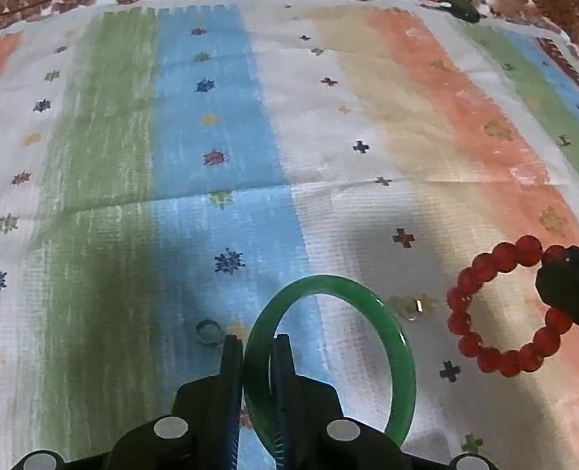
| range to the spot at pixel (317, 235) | 32.9 cm |
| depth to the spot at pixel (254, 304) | 29.3 cm |
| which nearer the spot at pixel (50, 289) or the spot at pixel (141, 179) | the spot at pixel (50, 289) |
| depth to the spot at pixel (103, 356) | 25.1 cm |
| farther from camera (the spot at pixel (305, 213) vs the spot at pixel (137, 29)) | the spot at pixel (137, 29) |
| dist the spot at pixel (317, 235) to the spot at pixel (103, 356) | 18.3 cm |
